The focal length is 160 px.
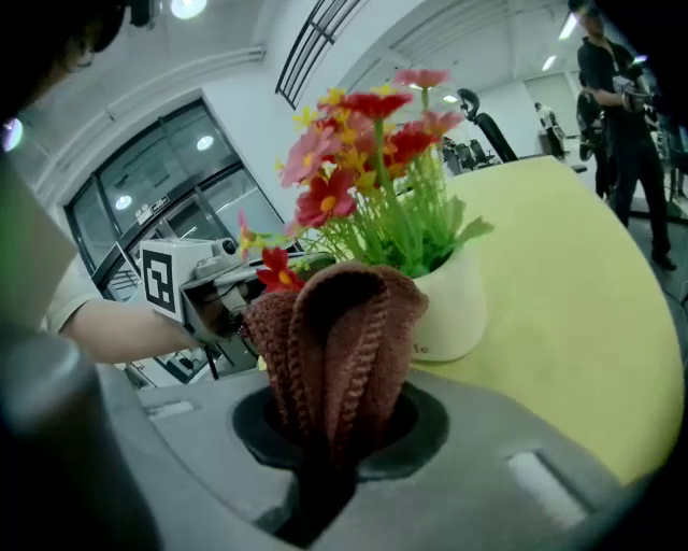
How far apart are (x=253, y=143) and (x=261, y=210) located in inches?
46.81

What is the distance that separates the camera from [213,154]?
1.969 meters

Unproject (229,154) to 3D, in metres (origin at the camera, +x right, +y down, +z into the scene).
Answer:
(-2.060, -2.156, 2.103)

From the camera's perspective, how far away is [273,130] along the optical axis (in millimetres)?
2177

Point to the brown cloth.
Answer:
(333, 334)

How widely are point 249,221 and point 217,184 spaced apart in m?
0.917

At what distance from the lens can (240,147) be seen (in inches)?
77.94

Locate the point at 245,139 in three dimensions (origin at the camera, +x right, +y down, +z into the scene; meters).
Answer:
(-1.682, -2.296, 1.982)

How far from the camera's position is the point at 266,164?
88.63 inches

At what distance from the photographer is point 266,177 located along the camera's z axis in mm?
2299

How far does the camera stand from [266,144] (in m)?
2.175

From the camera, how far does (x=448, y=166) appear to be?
3614 millimetres

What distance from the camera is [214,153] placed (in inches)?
77.67

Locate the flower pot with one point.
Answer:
[457, 301]
